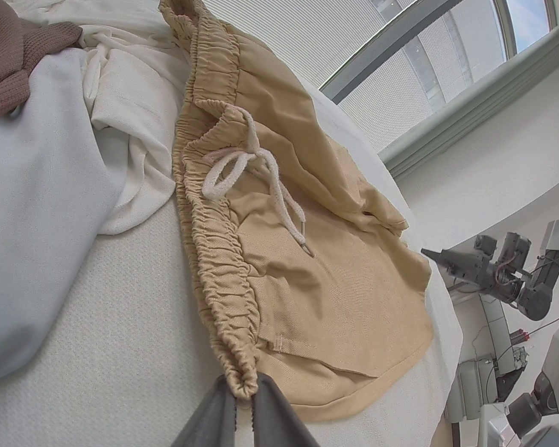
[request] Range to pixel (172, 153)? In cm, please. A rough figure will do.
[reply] 12 centimeters.
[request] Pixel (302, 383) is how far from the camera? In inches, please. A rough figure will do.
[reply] 4 inches.
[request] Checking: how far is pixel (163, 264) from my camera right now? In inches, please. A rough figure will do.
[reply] 4 inches.
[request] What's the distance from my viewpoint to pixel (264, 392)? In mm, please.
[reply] 62 millimeters.
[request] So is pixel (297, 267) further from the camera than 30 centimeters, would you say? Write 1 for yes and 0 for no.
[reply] 0
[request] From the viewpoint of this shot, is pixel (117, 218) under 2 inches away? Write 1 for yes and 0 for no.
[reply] 0
